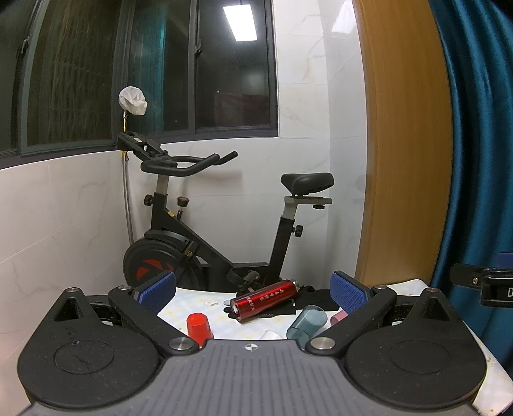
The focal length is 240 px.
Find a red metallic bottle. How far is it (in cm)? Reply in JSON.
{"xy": [248, 305], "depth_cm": 57.9}
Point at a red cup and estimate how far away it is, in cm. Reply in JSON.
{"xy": [198, 327], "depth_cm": 48.4}
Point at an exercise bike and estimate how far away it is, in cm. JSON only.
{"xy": [170, 246], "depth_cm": 106.0}
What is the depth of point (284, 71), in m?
1.086
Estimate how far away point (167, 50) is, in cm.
122.4
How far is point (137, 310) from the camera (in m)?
0.074
